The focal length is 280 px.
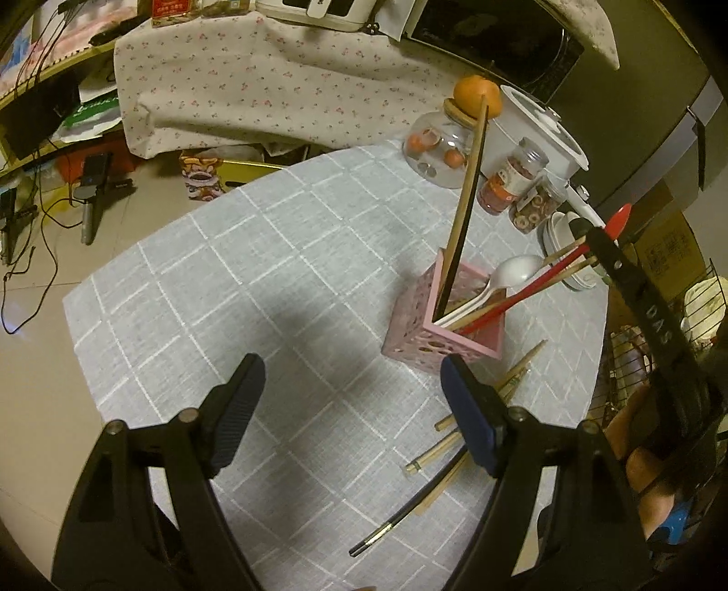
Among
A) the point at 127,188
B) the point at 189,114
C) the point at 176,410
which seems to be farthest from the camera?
the point at 127,188

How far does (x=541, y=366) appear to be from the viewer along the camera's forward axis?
0.329 m

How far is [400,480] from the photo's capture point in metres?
0.221

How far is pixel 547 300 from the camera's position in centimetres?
39.2

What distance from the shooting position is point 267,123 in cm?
48.4

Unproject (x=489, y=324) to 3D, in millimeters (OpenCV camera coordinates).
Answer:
(120, 33, 221)

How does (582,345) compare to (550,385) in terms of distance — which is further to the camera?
(582,345)

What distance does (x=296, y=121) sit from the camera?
0.505 meters

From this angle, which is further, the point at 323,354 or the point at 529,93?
the point at 529,93

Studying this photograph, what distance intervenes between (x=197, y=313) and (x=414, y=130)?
41.0cm

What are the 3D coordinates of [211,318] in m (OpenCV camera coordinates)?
(-0.133, 0.030, 0.241)

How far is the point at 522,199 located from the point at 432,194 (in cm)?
19.1

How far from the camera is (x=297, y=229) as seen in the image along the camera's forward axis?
0.311 meters

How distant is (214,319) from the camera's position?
24.2cm

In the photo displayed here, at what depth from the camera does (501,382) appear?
0.970 ft

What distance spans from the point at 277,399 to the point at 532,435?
21.4cm

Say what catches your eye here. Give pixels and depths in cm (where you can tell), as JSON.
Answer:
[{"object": "pink perforated utensil holder", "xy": [443, 325]}, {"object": "wire rack", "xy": [629, 361]}, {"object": "white spoon", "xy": [509, 272], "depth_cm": 20.2}, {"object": "grey checked tablecloth", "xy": [227, 282], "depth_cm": 26.1}, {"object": "red spoon", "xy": [537, 286], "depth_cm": 18.1}]

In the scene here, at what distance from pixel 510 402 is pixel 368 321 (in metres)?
0.213
